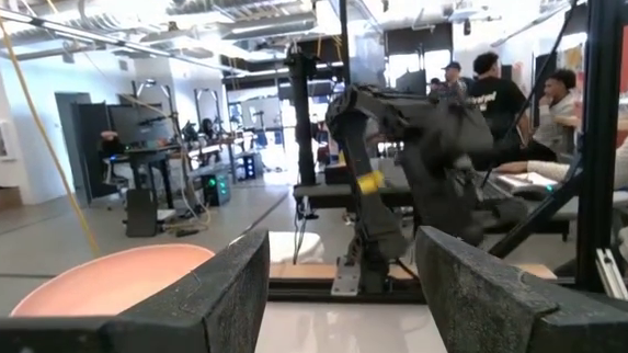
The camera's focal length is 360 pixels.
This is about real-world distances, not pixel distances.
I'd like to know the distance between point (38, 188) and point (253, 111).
~3.21 metres

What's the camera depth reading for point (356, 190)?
~0.69 metres

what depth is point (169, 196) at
~3.92 metres

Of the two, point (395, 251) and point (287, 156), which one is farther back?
point (287, 156)

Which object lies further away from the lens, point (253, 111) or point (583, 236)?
point (253, 111)

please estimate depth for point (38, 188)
~4.88 metres

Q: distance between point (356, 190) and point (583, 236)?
~0.37 metres

